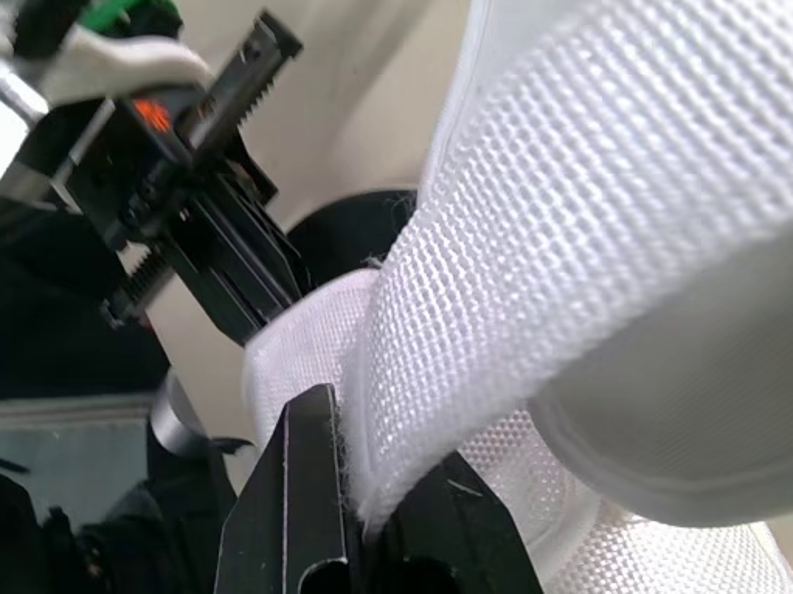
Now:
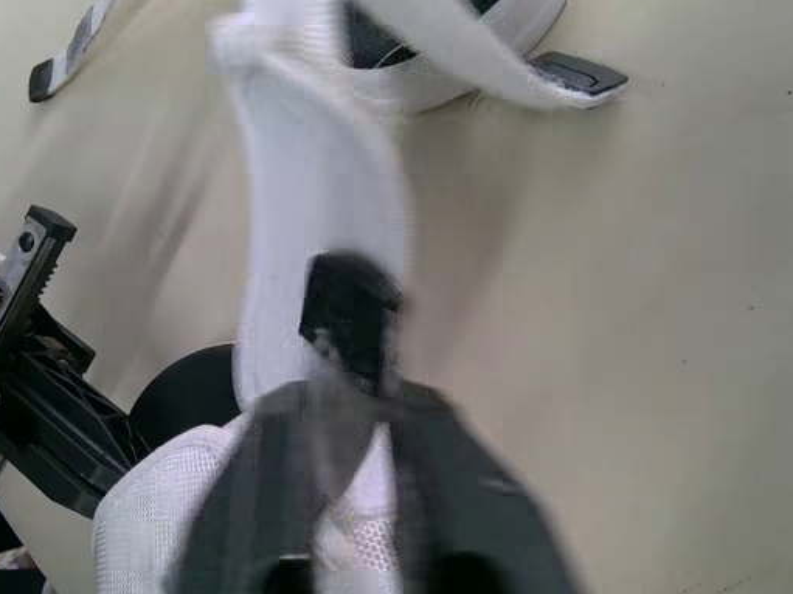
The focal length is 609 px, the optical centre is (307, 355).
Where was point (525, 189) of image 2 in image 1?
out of view
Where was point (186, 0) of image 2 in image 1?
out of view
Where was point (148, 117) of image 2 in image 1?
out of view
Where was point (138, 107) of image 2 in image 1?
out of view
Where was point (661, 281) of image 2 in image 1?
out of view
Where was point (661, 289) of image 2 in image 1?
out of view
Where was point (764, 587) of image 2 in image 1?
out of view
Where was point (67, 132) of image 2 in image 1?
out of view
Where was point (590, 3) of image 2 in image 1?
out of view
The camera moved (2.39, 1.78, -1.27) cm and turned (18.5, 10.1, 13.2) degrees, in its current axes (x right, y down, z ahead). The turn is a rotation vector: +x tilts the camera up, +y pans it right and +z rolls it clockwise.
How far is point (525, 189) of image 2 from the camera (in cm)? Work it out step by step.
In image 1: out of view, so can't triangulate
Depth by eye ~ 15.1 cm
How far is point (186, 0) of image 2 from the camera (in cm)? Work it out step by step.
In image 1: out of view, so can't triangulate
Depth by eye ~ 26.6 cm
